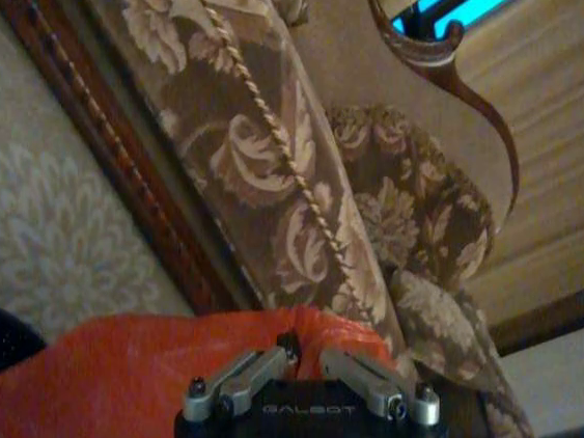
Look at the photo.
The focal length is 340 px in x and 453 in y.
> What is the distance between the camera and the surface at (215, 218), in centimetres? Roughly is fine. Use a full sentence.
In camera coordinates, the surface at (215, 218) has a depth of 61 cm.
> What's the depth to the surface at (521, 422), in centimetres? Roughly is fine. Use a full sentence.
The distance from the camera to the surface at (521, 422) is 108 cm.
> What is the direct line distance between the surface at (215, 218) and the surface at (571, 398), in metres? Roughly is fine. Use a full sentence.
Taking depth into account, the surface at (215, 218) and the surface at (571, 398) are 2.65 m apart.
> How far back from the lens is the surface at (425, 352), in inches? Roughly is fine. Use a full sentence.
From where the picture was taken, the surface at (425, 352) is about 42 in away.
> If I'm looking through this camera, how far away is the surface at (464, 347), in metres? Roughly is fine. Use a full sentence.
In this image, the depth of the surface at (464, 347) is roughly 1.14 m.
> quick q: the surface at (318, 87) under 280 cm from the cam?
yep
